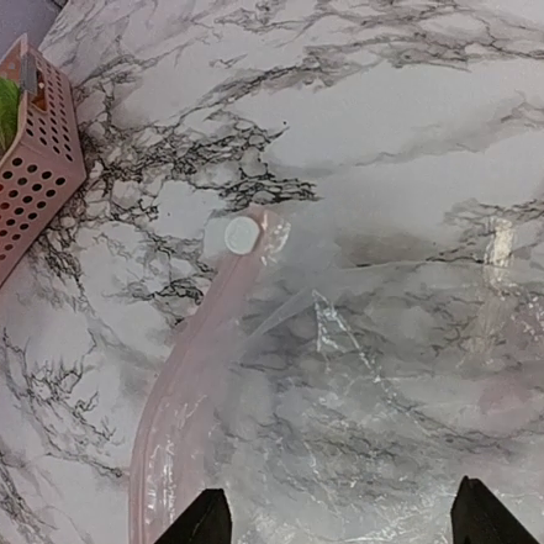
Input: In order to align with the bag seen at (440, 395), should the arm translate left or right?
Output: right
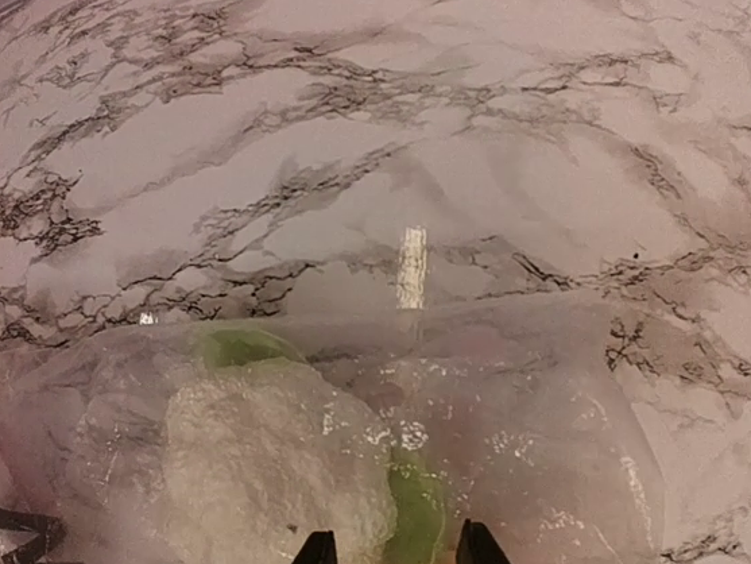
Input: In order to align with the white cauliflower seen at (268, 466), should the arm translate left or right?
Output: left
